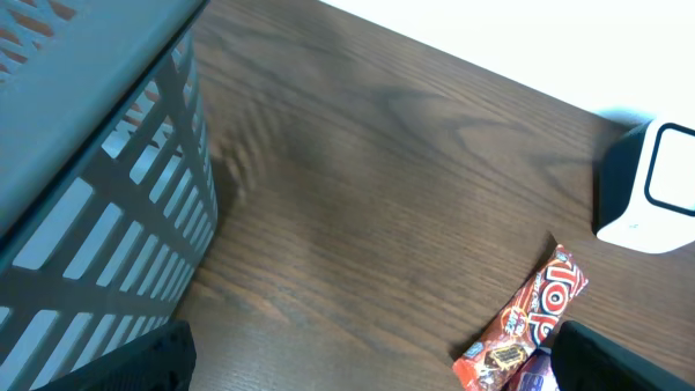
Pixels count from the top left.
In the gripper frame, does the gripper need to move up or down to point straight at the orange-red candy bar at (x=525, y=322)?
down
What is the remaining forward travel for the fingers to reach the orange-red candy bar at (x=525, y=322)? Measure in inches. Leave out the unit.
7.7
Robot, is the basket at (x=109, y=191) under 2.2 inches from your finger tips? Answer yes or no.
No.
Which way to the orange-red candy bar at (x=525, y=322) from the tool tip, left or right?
right
